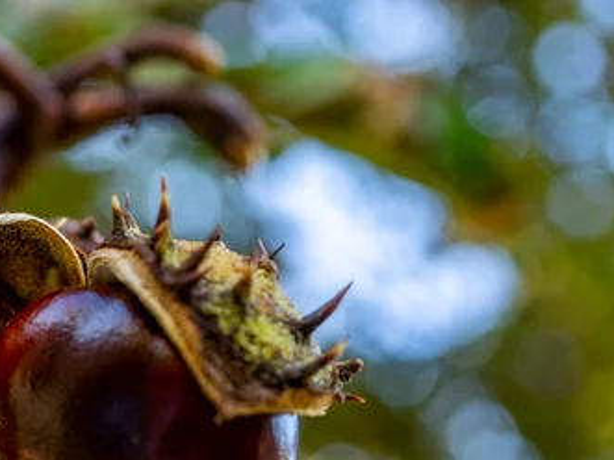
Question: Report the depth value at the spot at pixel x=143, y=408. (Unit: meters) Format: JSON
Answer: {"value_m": 0.178}

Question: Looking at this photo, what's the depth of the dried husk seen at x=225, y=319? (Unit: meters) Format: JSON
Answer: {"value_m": 0.176}

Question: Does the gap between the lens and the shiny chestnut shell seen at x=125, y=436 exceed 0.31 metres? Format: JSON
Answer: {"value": false}

